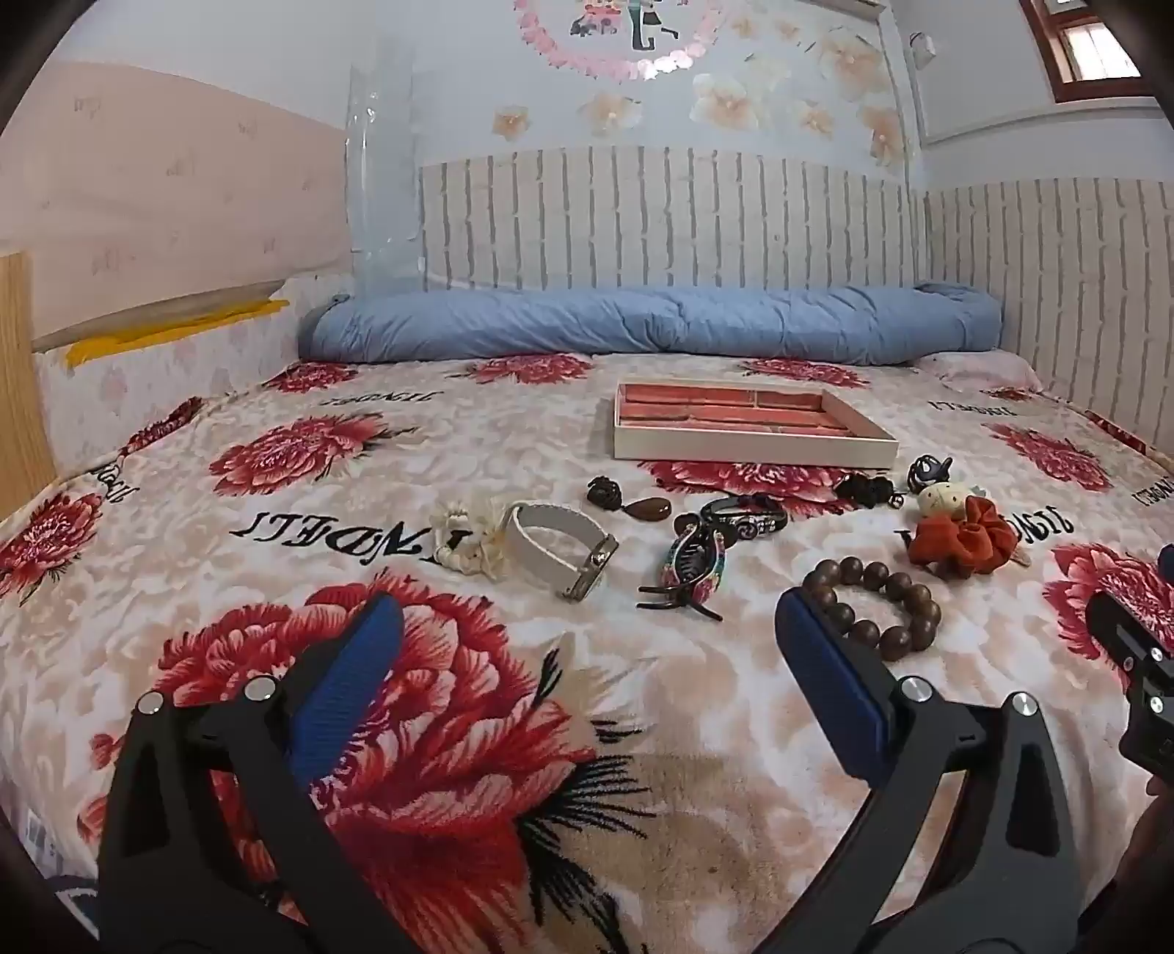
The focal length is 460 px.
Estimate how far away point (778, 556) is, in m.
0.307
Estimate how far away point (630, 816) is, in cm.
13.5
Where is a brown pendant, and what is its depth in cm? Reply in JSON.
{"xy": [654, 508], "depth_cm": 36.9}
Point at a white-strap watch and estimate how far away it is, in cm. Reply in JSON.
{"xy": [572, 581], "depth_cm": 26.5}
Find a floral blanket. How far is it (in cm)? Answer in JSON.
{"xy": [601, 773], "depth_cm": 15.5}
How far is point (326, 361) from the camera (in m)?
1.073
